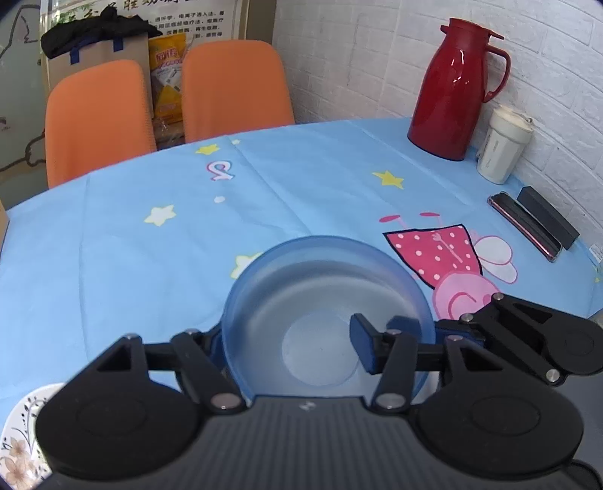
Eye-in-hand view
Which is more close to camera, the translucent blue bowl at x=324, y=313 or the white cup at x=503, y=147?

Going with the translucent blue bowl.

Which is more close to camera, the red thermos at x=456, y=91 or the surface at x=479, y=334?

Going with the surface at x=479, y=334.

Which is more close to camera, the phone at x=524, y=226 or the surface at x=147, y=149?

Going with the phone at x=524, y=226.

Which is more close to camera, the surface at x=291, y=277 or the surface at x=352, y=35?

Going with the surface at x=291, y=277.

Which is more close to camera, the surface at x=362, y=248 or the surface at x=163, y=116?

Going with the surface at x=362, y=248.

